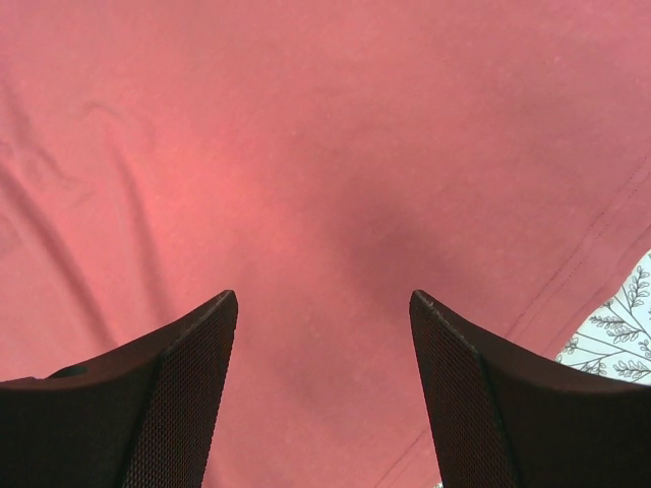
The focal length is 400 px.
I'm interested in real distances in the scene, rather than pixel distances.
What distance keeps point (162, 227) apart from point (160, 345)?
19.7 cm

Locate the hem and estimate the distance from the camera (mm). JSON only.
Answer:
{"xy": [575, 269], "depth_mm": 225}

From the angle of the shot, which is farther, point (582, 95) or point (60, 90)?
point (60, 90)

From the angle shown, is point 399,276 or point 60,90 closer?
point 399,276

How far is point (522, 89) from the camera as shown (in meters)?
0.225

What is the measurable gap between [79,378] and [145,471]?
0.024 metres

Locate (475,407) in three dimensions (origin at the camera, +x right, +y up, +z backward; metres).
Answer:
(0.032, -0.034, -0.085)

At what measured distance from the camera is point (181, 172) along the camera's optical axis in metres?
0.266

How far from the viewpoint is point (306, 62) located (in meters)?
0.246

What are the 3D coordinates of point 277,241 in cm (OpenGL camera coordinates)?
(-3.1, 0.5, -25.7)

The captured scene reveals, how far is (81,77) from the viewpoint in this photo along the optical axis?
0.276 meters

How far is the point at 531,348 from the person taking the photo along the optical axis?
9.13 inches

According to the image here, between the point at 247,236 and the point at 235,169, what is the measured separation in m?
0.044

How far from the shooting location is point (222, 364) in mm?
129

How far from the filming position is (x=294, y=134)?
0.822 ft

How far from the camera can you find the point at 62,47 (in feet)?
0.910

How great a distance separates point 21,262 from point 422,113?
30.4cm

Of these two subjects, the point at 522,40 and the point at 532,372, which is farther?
the point at 522,40
